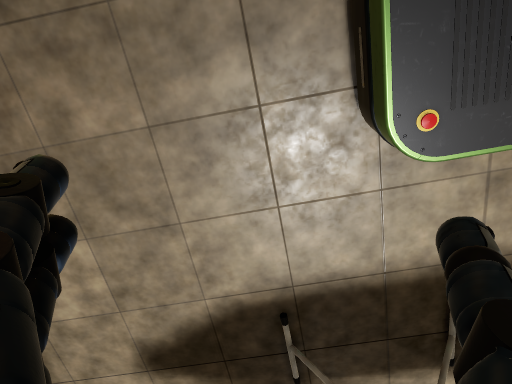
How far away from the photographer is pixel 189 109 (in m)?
0.989

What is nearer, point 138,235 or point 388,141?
point 388,141

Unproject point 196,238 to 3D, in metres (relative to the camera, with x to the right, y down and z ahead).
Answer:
(-0.202, 0.158, 1.171)

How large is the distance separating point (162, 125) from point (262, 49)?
1.167 feet

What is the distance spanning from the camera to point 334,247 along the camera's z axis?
118.3 cm

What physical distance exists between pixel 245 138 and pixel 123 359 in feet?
3.490

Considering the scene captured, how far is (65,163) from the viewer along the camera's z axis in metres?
1.059

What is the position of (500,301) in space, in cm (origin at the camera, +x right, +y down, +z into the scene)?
(5.8, 2.6, 8.2)

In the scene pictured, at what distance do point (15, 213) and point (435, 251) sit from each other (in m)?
1.311

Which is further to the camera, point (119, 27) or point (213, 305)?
point (213, 305)

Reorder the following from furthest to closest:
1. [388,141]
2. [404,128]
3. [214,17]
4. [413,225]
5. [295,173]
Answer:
[413,225] → [295,173] → [214,17] → [388,141] → [404,128]

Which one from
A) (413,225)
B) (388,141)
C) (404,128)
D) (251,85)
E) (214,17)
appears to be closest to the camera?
(404,128)

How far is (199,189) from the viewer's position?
1094 mm

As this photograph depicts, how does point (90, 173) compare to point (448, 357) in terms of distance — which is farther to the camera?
point (448, 357)

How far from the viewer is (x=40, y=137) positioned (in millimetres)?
1025

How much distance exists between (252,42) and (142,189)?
55.3 centimetres

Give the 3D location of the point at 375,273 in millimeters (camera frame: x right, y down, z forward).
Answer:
(425, 290, 1229)

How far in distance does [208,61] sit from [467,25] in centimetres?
60.1

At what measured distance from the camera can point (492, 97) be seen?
2.366 feet

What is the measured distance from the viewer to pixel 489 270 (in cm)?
9.3

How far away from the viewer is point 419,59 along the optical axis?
0.691 meters

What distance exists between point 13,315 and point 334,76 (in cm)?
98.9

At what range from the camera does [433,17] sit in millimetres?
660
